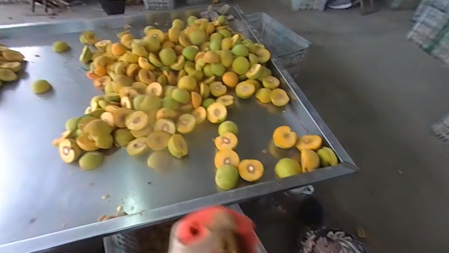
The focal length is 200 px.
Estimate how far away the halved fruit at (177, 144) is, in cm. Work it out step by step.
Edges: (177, 134), (178, 158)
Actual span ≈ 6.5 cm
Span in the image = √((178 − 177)² + (158 − 134)²) = 24 px
Depth = focal length × actual span / span in the image = 200 × 6.5 / 24 = 54.2 cm
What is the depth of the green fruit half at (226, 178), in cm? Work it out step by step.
Edges: (226, 164), (226, 190)
Actual span ≈ 6.4 cm
Span in the image = 190 − 164 = 26 px
Depth = focal length × actual span / span in the image = 200 × 6.4 / 26 = 49.2 cm
